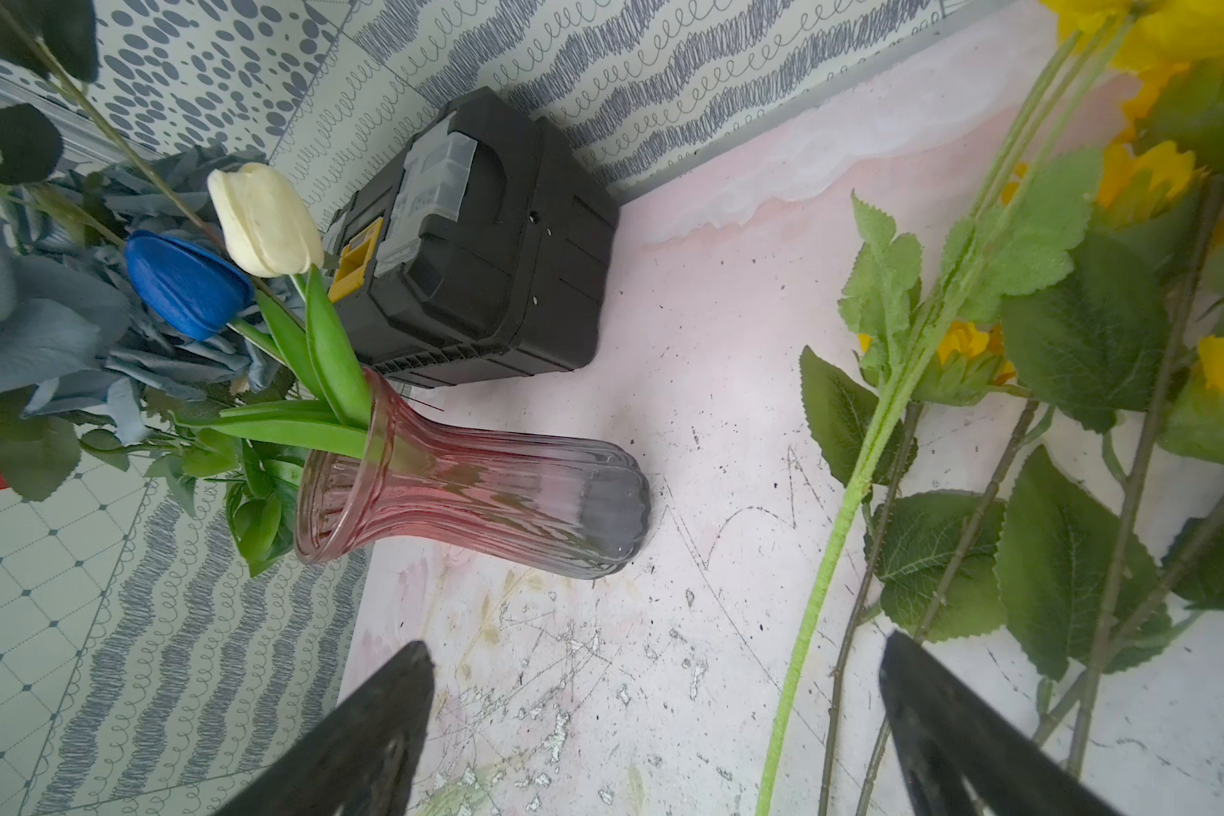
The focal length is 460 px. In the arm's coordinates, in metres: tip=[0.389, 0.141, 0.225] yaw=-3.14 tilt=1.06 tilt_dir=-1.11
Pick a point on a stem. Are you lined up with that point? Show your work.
Stem: pixel (1078, 740)
Where the gripper would land, going straight down: (900, 646)
Error right in the image ≈ 0.063 m
Error up in the image ≈ -0.029 m
Image right, in the arm's axes = (cos(yaw), sin(yaw)) = (cos(-3.14), sin(-3.14)) = (-1.000, -0.002)
Image up, in the arm's axes = (-sin(yaw), cos(yaw)) = (0.002, -1.000)
Move = error right × image right + error up × image up = 0.063 × (-1.000, -0.002) + (-0.029) × (0.002, -1.000) = (-0.063, 0.029) m
New position = tip + move = (0.389, 0.141) + (-0.063, 0.029) = (0.326, 0.170) m
Length of the move = √((-0.063)² + 0.029²) = 0.069 m
Lined up (within 0.02 m)? 0.069 ≥ 0.02, so no
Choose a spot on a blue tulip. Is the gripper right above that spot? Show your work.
Blue tulip: pixel (193, 286)
Where the gripper would land, going straight down: (900, 646)
Error right in the image ≈ -0.188 m
Error up in the image ≈ 0.129 m
Image right, in the arm's axes = (cos(yaw), sin(yaw)) = (cos(-3.14), sin(-3.14)) = (-1.000, -0.002)
Image up, in the arm's axes = (-sin(yaw), cos(yaw)) = (0.002, -1.000)
Move = error right × image right + error up × image up = -0.188 × (-1.000, -0.002) + 0.129 × (0.002, -1.000) = (0.188, -0.129) m
New position = tip + move = (0.389, 0.141) + (0.188, -0.129) = (0.577, 0.012) m
Length of the move = √(0.188² + (-0.129)²) = 0.228 m
Lined up (within 0.02 m)? 0.228 ≥ 0.02, so no
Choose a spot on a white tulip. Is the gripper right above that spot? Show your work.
White tulip: pixel (271, 235)
Where the gripper would land, going straight down: (900, 646)
Error right in the image ≈ -0.155 m
Error up in the image ≈ 0.147 m
Image right, in the arm's axes = (cos(yaw), sin(yaw)) = (cos(-3.14), sin(-3.14)) = (-1.000, -0.002)
Image up, in the arm's axes = (-sin(yaw), cos(yaw)) = (0.002, -1.000)
Move = error right × image right + error up × image up = -0.155 × (-1.000, -0.002) + 0.147 × (0.002, -1.000) = (0.155, -0.147) m
New position = tip + move = (0.389, 0.141) + (0.155, -0.147) = (0.544, -0.006) m
Length of the move = √(0.155² + (-0.147)²) = 0.214 m
Lined up (within 0.02 m)? 0.214 ≥ 0.02, so no
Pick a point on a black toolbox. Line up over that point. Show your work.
Black toolbox: pixel (467, 298)
Where the gripper would land, going straight down: (900, 646)
Error right in the image ≈ -0.236 m
Error up in the image ≈ 0.227 m
Image right, in the arm's axes = (cos(yaw), sin(yaw)) = (cos(-3.14), sin(-3.14)) = (-1.000, -0.002)
Image up, in the arm's axes = (-sin(yaw), cos(yaw)) = (0.002, -1.000)
Move = error right × image right + error up × image up = -0.236 × (-1.000, -0.002) + 0.227 × (0.002, -1.000) = (0.236, -0.227) m
New position = tip + move = (0.389, 0.141) + (0.236, -0.227) = (0.625, -0.086) m
Length of the move = √(0.236² + (-0.227)²) = 0.327 m
Already lined up (within 0.02 m)? 0.327 ≥ 0.02, so no
